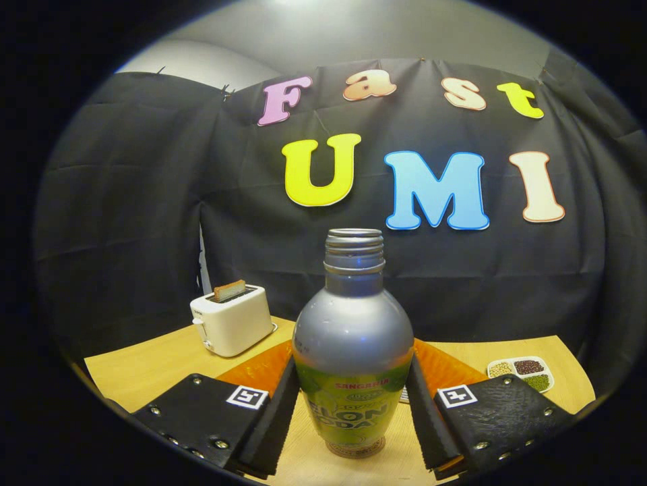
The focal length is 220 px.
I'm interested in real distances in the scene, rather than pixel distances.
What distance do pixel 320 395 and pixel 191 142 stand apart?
125.6 cm

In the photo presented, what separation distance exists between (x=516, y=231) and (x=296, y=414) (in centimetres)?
76.4

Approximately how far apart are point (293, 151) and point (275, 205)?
26.1 centimetres

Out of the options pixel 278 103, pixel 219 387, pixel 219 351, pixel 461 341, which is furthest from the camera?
pixel 278 103

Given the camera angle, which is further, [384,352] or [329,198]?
[329,198]

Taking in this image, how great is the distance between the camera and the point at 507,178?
48.3cm

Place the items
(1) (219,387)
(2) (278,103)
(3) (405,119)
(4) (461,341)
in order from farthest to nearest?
(2) (278,103) > (3) (405,119) > (4) (461,341) > (1) (219,387)

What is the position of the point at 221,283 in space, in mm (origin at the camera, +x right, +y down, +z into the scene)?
(-521, 225, 1016)

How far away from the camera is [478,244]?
534mm

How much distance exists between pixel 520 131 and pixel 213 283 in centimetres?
156.0

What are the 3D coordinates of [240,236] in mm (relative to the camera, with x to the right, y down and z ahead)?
(-369, -35, 938)

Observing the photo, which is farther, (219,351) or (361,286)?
(219,351)

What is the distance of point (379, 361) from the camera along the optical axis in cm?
8.3

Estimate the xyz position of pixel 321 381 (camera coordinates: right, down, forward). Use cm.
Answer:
(-0.4, 7.7, 8.9)

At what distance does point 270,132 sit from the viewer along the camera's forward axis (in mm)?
880

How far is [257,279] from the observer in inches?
35.24

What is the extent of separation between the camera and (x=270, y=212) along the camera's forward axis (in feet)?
2.800

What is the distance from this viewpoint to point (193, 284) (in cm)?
96.5

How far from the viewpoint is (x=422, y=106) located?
0.598m

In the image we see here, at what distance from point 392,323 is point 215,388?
3.58 inches

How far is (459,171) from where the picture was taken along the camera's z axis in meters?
0.557

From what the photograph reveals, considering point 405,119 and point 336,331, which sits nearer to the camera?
point 336,331

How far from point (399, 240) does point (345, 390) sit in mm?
609
